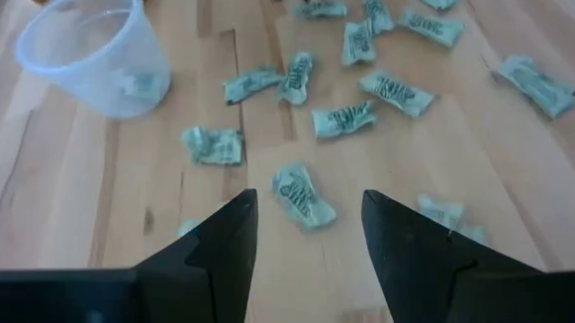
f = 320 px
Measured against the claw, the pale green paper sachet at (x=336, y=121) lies right.
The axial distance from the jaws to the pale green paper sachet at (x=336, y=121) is 15 centimeters.
